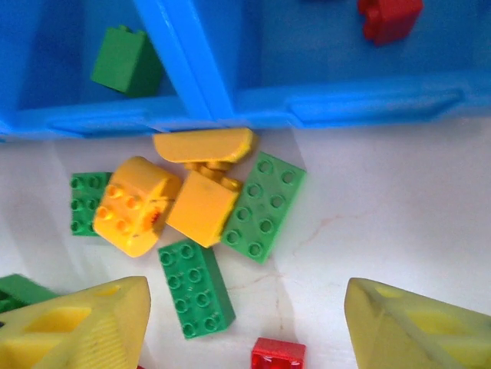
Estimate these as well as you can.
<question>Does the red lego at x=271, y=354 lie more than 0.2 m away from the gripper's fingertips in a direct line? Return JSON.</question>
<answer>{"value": false}</answer>
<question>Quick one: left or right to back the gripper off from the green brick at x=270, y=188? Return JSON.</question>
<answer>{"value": "left"}</answer>
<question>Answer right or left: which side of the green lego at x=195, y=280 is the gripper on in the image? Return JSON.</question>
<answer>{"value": "right"}</answer>
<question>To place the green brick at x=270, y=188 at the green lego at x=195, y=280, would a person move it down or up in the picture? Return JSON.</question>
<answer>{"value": "down"}</answer>
